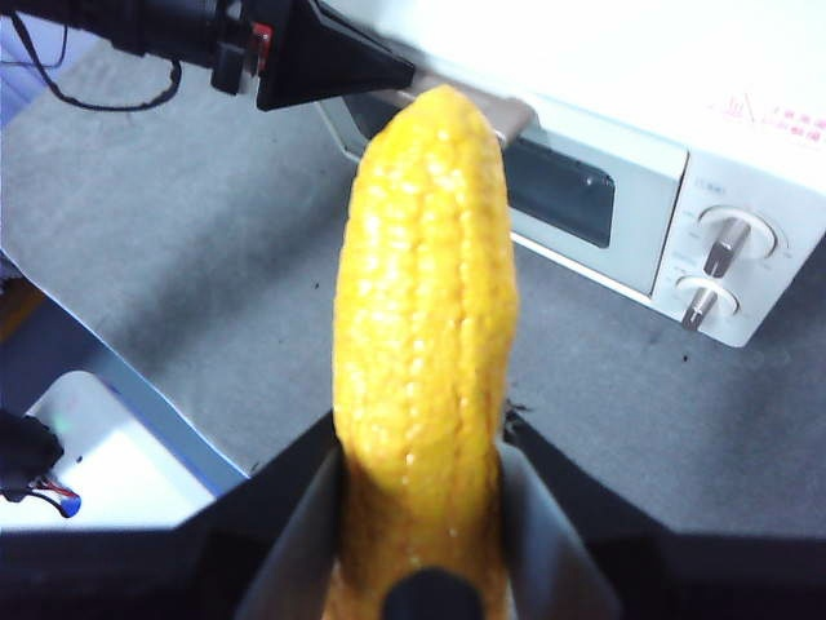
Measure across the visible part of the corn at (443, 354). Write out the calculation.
Physical size: about 3.2 cm
Endpoints: (332, 351), (507, 356)
Size in the image = sqrt((507 - 332)^2 + (356 - 351)^2) = 175 px
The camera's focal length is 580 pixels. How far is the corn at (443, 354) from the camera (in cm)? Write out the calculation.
Distance = focal length * physical size / size in the image = 580 * 3.2 / 175 = 10.6 cm
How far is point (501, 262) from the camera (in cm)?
10.3
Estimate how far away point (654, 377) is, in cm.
41.2
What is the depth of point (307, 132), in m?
0.584
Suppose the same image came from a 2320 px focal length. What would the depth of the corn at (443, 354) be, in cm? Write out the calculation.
Distance = focal length * physical size / size in the image = 2320 * 3.2 / 175 = 42.4 cm
